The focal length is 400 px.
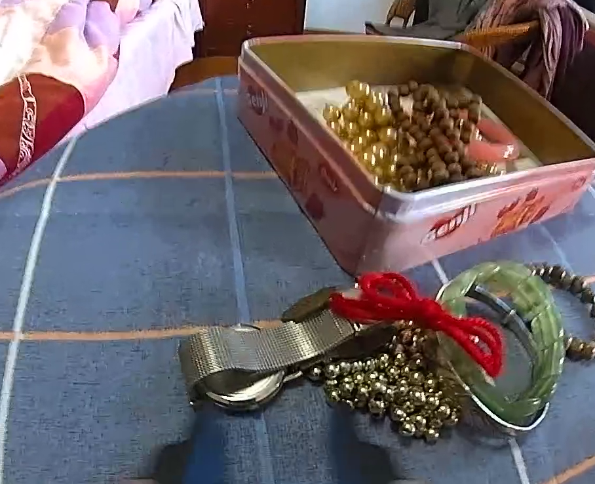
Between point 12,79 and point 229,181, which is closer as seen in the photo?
point 229,181

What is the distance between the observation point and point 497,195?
16.5cm

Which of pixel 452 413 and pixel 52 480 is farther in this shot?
pixel 452 413

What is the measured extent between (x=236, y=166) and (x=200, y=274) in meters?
0.07

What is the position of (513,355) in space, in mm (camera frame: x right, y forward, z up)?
(92, 149, -44)

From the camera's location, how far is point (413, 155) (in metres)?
0.21

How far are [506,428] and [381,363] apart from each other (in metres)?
0.05

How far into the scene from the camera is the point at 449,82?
1.011 feet

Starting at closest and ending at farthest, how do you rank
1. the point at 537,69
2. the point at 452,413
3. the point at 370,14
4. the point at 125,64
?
the point at 452,413 → the point at 125,64 → the point at 537,69 → the point at 370,14

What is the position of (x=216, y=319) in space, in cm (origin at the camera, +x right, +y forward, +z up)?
(-3.0, 14.5, -2.9)

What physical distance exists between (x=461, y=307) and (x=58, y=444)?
0.15 m

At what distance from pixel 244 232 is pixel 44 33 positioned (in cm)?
68.4

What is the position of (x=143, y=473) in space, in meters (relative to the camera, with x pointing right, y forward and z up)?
(-0.047, 0.101, -0.069)

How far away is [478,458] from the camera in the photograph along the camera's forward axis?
0.382 ft

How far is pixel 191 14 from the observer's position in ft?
5.03

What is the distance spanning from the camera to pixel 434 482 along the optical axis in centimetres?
10.9

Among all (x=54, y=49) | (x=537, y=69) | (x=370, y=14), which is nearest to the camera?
(x=54, y=49)

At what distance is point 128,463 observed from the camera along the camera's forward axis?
0.10 meters

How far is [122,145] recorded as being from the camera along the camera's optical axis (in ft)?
0.68

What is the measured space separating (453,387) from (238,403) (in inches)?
2.78

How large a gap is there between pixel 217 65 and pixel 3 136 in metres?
1.65

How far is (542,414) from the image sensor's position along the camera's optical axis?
12.1 cm

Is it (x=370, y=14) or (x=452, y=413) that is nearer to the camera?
(x=452, y=413)
